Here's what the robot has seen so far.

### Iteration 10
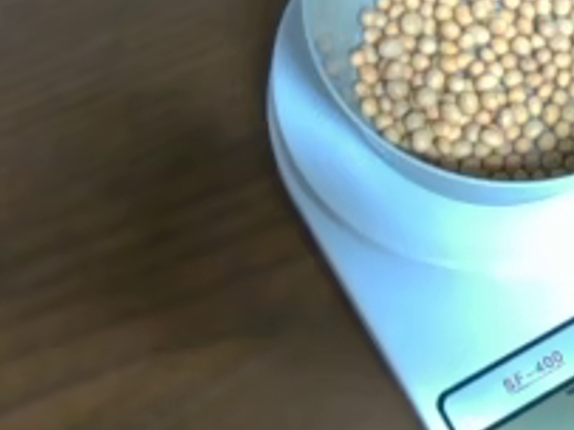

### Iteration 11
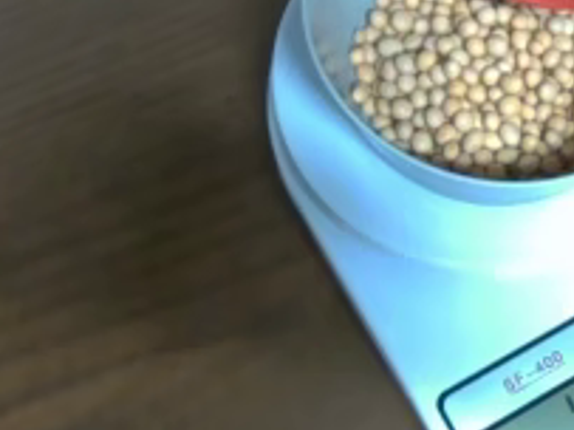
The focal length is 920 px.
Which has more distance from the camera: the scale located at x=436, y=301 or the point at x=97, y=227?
the point at x=97, y=227
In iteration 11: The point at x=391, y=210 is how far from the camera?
around 29.8 centimetres
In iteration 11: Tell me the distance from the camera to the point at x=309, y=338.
around 32.9 centimetres
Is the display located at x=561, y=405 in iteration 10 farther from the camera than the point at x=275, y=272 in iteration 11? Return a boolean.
false
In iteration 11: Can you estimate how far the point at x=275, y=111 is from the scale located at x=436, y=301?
around 8.3 centimetres
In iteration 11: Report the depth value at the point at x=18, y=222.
around 35.8 centimetres
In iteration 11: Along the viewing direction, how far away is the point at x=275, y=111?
around 32.3 centimetres
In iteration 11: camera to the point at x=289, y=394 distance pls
around 32.2 centimetres
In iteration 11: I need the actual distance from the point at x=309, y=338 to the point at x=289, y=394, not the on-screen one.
around 2.1 centimetres
